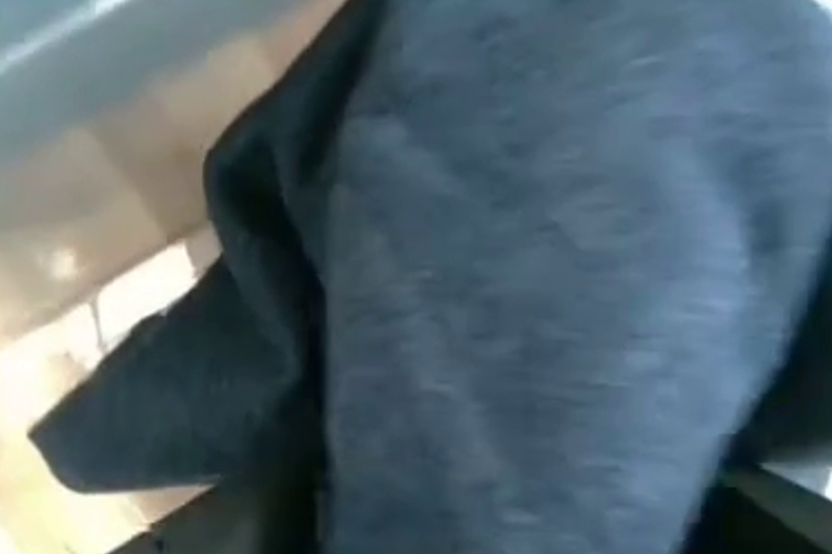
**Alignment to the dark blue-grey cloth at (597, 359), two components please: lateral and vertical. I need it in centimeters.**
right: 0.7 centimetres / up: 2.8 centimetres

